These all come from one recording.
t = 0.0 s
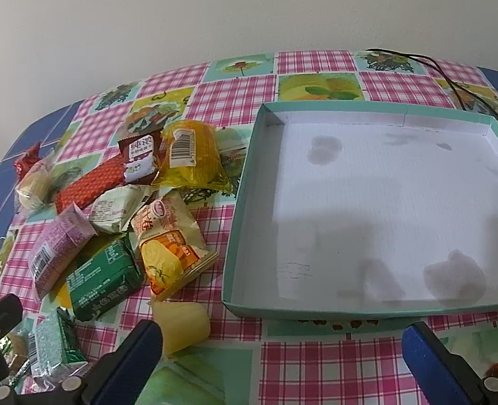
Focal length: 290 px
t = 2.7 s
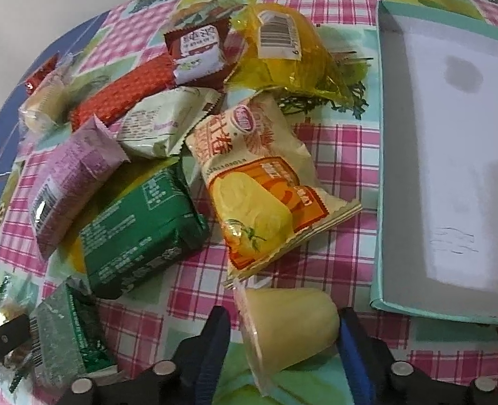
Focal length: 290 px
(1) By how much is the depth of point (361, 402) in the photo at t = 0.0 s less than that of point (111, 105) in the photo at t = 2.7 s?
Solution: 8.5 centimeters
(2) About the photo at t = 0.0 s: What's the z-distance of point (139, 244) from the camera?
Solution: roughly 21.7 centimeters
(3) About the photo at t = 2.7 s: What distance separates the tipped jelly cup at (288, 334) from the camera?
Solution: roughly 9.5 centimeters
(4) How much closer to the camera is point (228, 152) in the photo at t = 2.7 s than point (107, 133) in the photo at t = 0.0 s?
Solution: 27.6 centimeters
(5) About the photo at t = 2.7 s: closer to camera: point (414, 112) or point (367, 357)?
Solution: point (367, 357)
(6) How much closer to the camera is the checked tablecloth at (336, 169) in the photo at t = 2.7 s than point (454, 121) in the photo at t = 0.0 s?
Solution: 11.6 centimeters
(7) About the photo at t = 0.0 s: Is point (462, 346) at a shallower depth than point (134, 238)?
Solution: yes
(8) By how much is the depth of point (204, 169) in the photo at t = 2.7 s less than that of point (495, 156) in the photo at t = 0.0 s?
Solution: 10.9 centimeters
